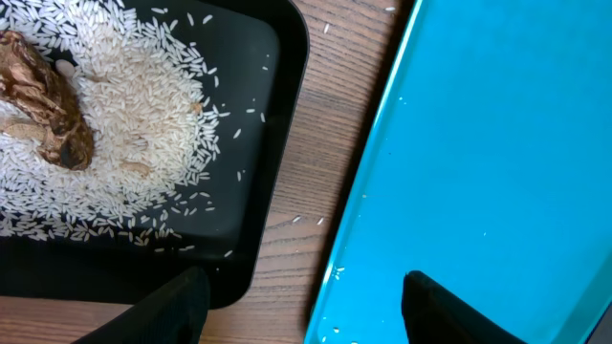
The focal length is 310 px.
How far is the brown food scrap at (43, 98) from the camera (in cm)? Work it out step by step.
Real size ≈ 2.5 cm
Opposite edges: (25, 112), (67, 82)
Apparent size = √((67 − 25)² + (112 − 82)²) = 52 px
Depth = focal length × real size ÷ apparent size = 310 × 2.5 ÷ 52 = 14.9 cm
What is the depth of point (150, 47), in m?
0.171
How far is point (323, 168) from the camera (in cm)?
22.1
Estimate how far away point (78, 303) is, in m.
0.224
